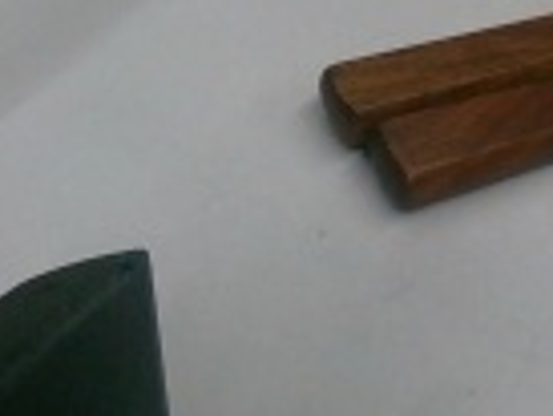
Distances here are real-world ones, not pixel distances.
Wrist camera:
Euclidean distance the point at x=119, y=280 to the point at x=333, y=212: 3.2 in
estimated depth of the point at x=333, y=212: 6.3 in
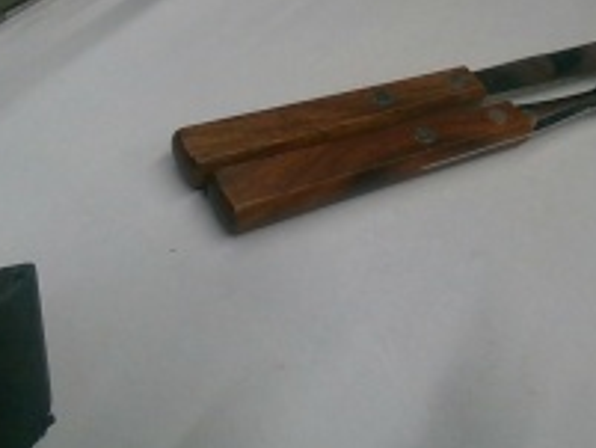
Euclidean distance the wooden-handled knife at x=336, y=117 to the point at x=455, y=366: 2.9 in
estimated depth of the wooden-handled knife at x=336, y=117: 7.1 in
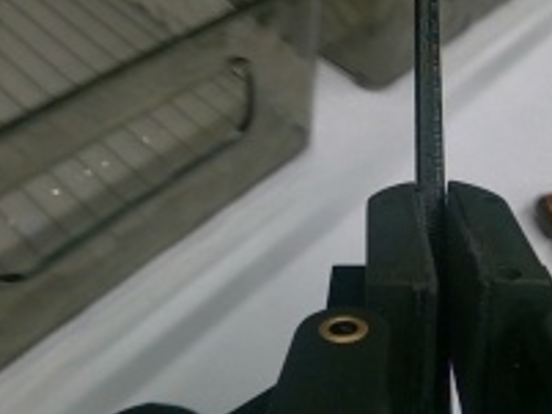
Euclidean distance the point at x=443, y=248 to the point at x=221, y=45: 3.5 in
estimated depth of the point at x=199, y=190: 7.7 in
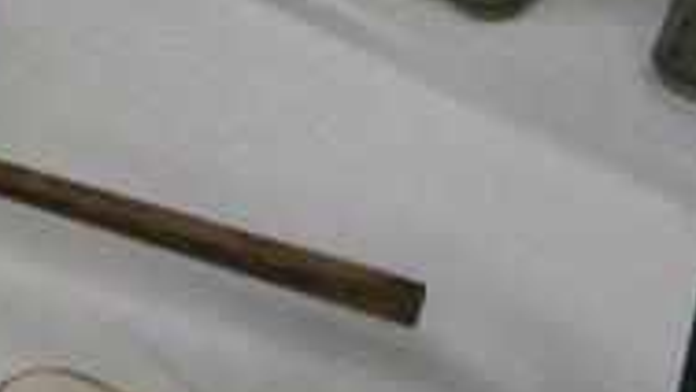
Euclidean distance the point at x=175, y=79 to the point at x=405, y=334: 3.9 in
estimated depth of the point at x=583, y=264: 6.7 in
